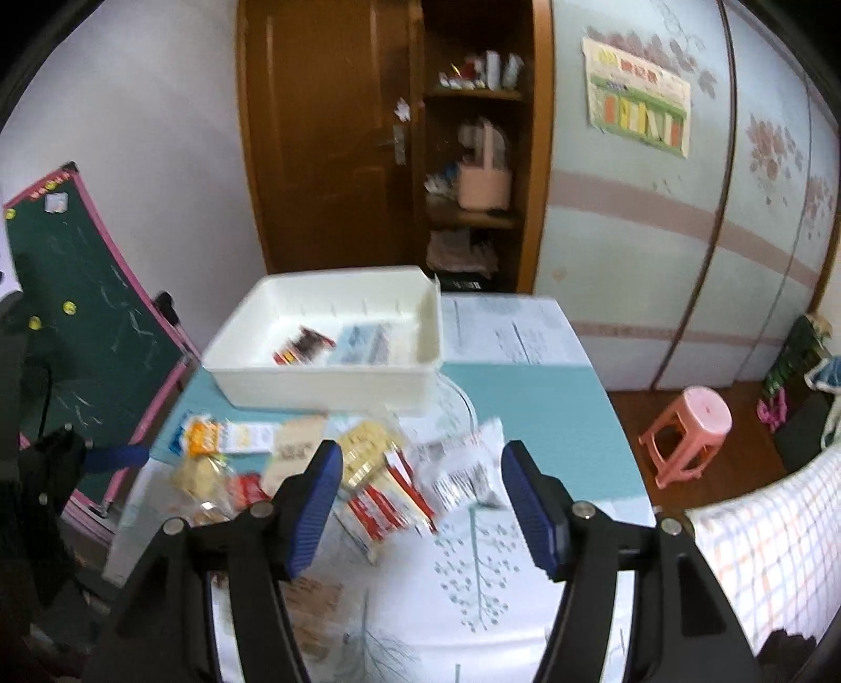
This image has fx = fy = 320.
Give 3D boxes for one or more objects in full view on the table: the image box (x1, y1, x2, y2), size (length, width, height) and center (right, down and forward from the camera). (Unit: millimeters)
- red snack package: [335, 463, 436, 564], [78, 69, 30], [-36, 166, 275] mm
- yellow snack package: [184, 418, 278, 457], [145, 65, 48], [-247, 121, 326] mm

